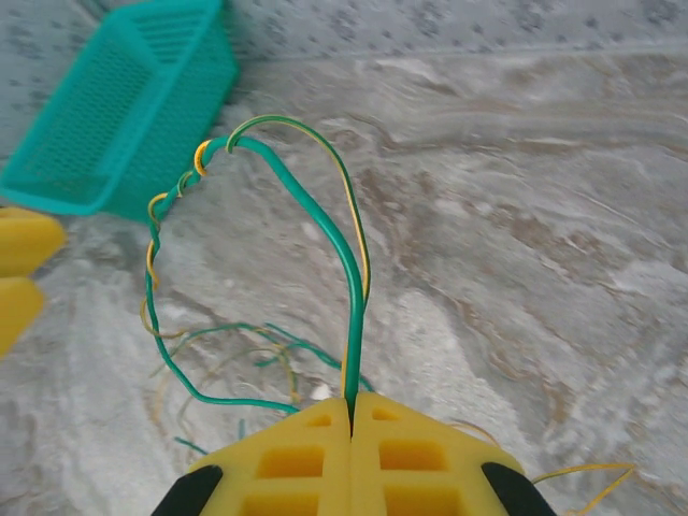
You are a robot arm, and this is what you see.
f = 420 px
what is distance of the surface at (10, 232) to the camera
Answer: It's 8.7 inches away.
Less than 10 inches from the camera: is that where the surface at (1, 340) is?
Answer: yes
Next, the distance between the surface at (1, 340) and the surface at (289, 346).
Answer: approx 11.1 inches
